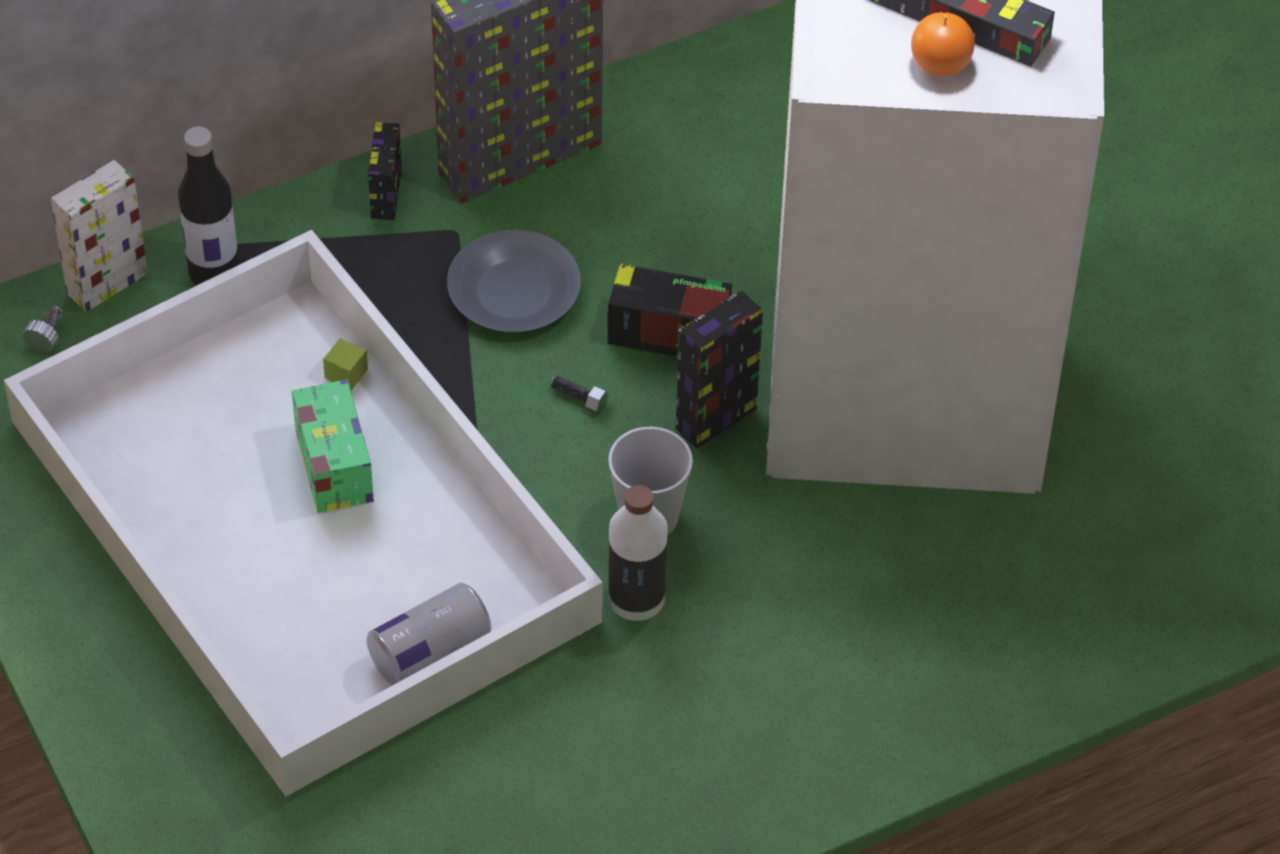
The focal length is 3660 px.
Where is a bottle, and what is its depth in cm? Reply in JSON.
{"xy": [206, 211], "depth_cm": 415.3}
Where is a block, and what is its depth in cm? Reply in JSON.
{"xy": [345, 363], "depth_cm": 414.6}
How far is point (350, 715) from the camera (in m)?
3.811
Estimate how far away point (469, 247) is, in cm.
428.0
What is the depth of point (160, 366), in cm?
418.6
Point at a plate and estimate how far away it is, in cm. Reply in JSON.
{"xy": [513, 280], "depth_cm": 427.1}
